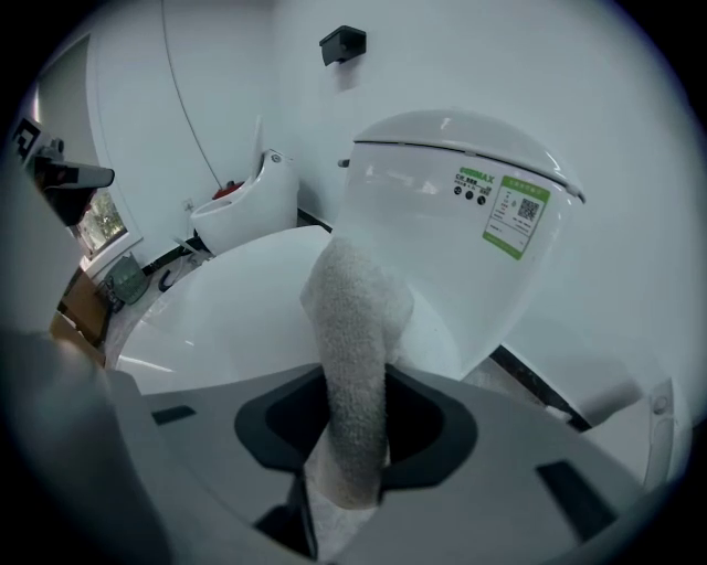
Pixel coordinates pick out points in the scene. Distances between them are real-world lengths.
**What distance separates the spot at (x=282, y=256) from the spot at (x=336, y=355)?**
About 23.4 centimetres apart.

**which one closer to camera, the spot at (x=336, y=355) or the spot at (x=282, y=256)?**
Should be the spot at (x=336, y=355).

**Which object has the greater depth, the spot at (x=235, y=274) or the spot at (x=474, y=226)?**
The spot at (x=235, y=274) is farther.

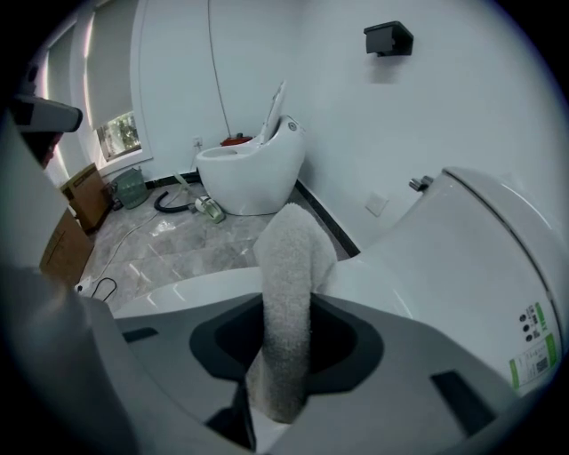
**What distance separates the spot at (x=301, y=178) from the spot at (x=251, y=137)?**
About 58.9 centimetres apart.

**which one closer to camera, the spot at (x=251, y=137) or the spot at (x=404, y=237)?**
Should be the spot at (x=404, y=237).

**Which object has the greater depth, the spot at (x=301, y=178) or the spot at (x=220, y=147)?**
The spot at (x=301, y=178) is farther.

